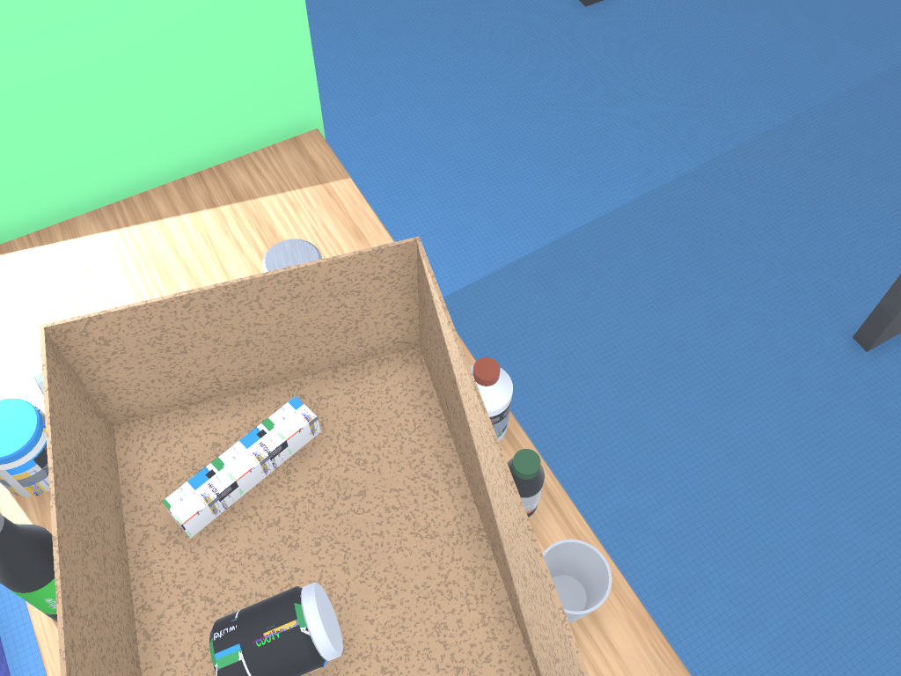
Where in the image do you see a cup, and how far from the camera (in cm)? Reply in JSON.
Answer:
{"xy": [578, 576], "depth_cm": 91.8}

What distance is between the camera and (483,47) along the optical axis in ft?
8.401

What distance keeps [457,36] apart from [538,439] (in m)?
1.398

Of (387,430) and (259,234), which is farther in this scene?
(259,234)

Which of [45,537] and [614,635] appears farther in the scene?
[614,635]

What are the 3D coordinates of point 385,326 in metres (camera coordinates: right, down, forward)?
(-0.080, -0.014, 1.027)

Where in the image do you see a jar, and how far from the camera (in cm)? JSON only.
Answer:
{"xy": [278, 635], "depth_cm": 79.7}

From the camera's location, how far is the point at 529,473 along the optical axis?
0.878 m

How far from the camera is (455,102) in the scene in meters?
2.421

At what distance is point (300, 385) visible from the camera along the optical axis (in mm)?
1055

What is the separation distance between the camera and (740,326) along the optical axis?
2.002m

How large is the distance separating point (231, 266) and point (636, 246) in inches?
49.37

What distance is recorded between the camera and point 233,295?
889mm

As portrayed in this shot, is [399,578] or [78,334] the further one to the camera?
[399,578]

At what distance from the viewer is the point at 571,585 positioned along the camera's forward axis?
3.018 feet

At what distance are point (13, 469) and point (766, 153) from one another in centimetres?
207.3

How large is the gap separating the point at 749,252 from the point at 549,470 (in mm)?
1355

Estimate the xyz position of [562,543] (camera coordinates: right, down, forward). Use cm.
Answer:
(11.7, 21.5, 87.1)

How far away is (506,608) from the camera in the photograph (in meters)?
0.906
